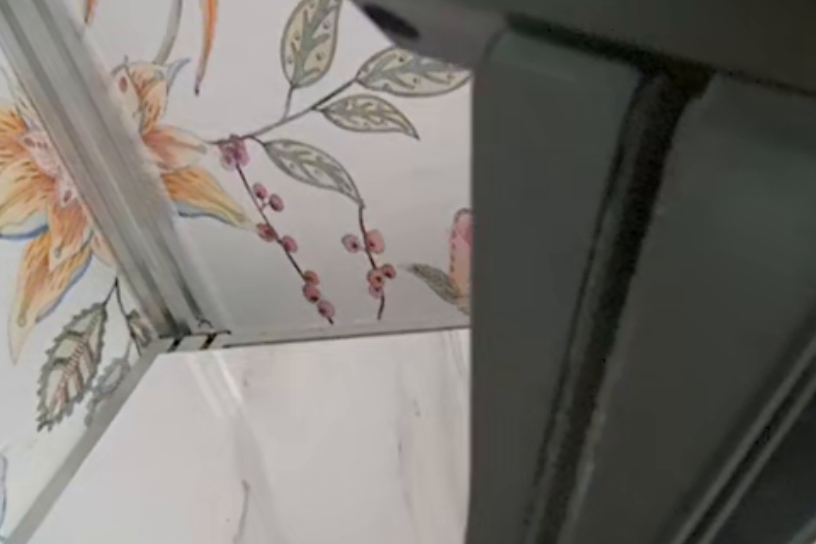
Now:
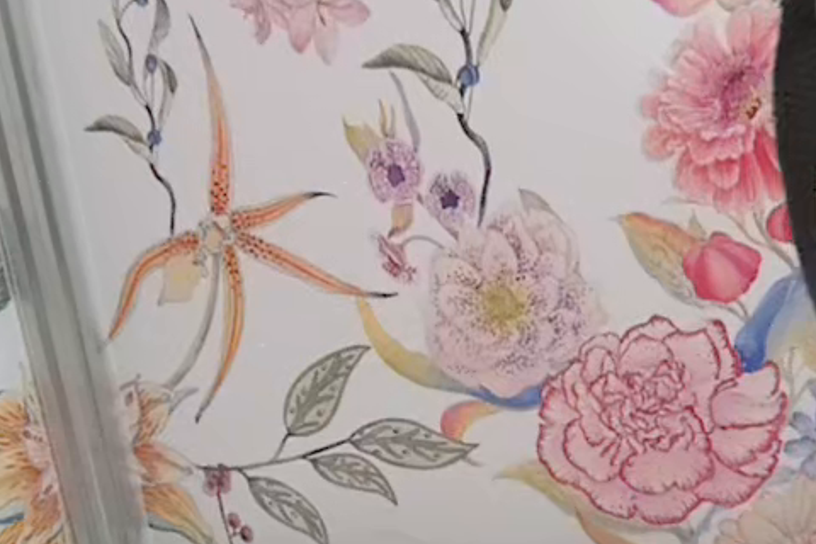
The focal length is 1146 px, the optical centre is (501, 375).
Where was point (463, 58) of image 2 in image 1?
out of view
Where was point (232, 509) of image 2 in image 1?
[255, 179]
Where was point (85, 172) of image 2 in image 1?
out of view
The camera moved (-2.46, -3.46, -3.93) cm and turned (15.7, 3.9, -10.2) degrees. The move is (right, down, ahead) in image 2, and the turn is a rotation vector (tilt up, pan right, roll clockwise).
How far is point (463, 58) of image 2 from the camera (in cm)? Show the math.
Match in image 1: out of view, so can't triangulate
Depth by eye ≈ 67.3 cm
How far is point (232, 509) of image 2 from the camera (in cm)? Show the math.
Match in image 1: (255, 179)
Lens distortion: small, but non-square pixels can throw off triangulation
Depth by eye ≈ 83.9 cm
